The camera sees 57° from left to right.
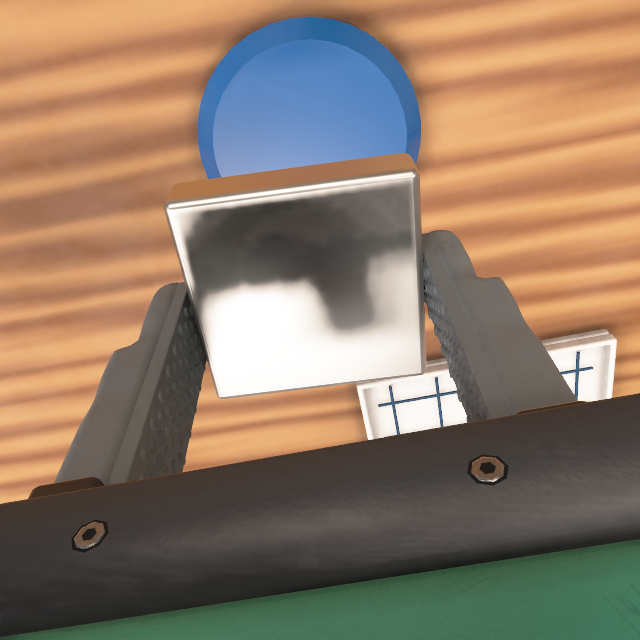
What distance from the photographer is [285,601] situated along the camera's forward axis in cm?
6.2

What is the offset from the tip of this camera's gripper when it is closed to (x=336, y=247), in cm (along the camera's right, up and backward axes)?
(0.7, 0.9, 2.2)

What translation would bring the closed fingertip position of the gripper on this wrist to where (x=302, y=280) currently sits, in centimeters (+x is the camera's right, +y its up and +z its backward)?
(-0.1, 0.1, 1.8)

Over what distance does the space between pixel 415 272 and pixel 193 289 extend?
5.6 cm

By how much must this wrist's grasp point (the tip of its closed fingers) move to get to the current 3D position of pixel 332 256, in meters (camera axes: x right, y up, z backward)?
(0.006, 0.007, 0.021)

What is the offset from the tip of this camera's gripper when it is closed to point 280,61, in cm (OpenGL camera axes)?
(-1.5, 10.7, -9.8)

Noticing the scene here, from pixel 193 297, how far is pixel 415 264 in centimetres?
5.6

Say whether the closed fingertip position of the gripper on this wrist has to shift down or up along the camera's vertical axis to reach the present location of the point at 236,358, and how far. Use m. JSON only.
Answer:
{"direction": "down", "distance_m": 0.019}

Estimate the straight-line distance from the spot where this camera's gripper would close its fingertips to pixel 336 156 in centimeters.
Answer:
14.2

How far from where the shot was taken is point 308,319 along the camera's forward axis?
0.501 feet

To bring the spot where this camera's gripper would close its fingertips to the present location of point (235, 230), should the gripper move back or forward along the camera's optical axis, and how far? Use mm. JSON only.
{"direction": "back", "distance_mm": 26}

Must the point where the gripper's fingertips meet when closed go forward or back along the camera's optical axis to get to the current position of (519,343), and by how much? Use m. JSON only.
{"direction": "back", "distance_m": 0.056}

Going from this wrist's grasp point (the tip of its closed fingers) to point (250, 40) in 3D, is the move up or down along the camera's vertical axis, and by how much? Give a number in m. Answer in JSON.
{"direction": "up", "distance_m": 0.116}

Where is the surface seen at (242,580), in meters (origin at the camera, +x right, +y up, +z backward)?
(-0.009, -0.029, -0.065)

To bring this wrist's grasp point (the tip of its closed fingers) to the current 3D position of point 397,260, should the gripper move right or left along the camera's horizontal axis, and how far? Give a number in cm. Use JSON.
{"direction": "right", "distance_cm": 2.2}

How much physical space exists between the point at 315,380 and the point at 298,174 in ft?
0.187

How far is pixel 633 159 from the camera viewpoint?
312mm

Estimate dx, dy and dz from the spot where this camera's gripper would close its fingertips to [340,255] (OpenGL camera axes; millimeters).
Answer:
(8, 7, 21)

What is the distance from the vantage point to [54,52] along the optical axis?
27.4 cm

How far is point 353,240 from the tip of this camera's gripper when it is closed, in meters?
0.028
